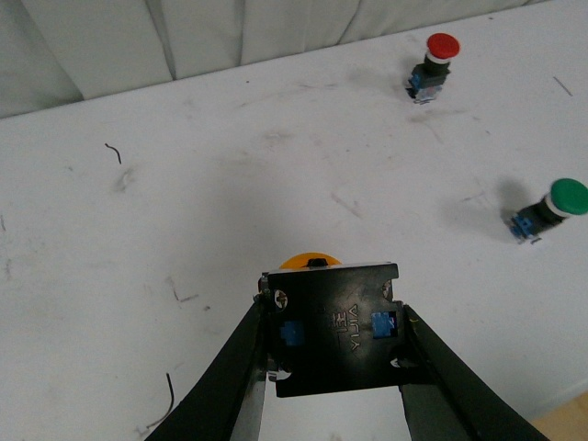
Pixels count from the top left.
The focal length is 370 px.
Operator: How far is point (x=258, y=70) from where the picture was taken? Tell me briefly.
Robot: About 47 centimeters from the camera.
Operator: I want to know how far point (x=26, y=291) is from the camera. Tell me briefly.
Robot: Around 33 centimeters.
Operator: Which is the closer of the two, point (x=330, y=96) or point (x=367, y=338)? Tell me briefly.
Robot: Point (x=367, y=338).
Operator: Between point (x=297, y=348) and point (x=543, y=299), which is nearer the lens? Tell me briefly.
Robot: Point (x=297, y=348), by the look of it.
